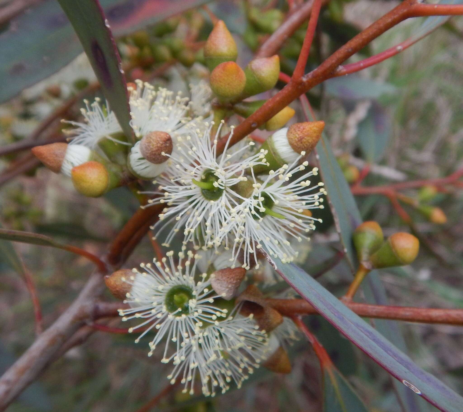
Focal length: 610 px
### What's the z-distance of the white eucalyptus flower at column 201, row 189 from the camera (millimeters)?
105 mm

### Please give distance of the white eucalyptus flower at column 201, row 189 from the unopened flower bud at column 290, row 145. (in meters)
0.018 m

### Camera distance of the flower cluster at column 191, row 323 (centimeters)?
10.4 cm

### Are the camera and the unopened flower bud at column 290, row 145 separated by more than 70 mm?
yes

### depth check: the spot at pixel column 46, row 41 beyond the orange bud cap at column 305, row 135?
yes

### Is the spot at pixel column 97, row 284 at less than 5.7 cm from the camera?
no

